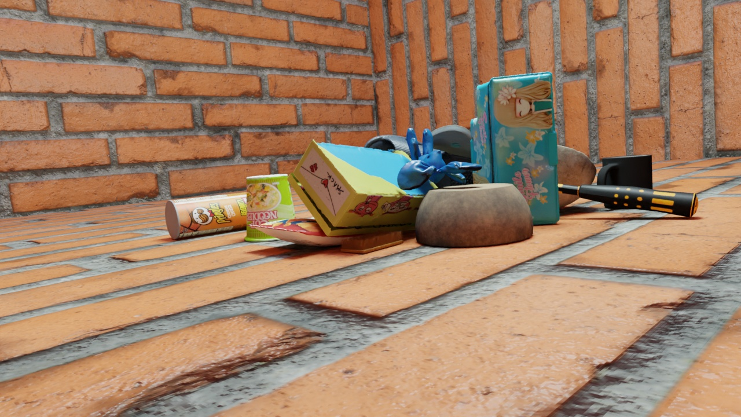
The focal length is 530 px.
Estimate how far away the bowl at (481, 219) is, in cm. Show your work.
Endpoints: (415, 220), (532, 215)
Real span: about 16.3 cm
Span in pixels = sqrt((532 - 415)^2 + (220 - 215)^2) = 117 px
Distance = focal length * real span / span in pixels = 530 * 16.3 / 117 = 73.8 cm
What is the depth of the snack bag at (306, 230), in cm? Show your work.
Endpoints: (256, 229), (349, 235)
Real span: about 13.8 cm
Span in pixels = sqrt((349 - 256)^2 + (235 - 229)^2) = 93 px
Distance = focal length * real span / span in pixels = 530 * 13.8 / 93 = 78.6 cm
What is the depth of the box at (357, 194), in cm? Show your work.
Endpoints: (296, 191), (426, 192)
Real span: about 19.6 cm
Span in pixels = sqrt((426 - 296)^2 + (192 - 191)^2) = 130 px
Distance = focal length * real span / span in pixels = 530 * 19.6 / 130 = 79.9 cm
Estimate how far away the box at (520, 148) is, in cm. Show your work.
Endpoints: (526, 73), (534, 224)
Real span: about 23.8 cm
Span in pixels = sqrt((534 - 526)^2 + (224 - 73)^2) = 151 px
Distance = focal length * real span / span in pixels = 530 * 23.8 / 151 = 83.5 cm
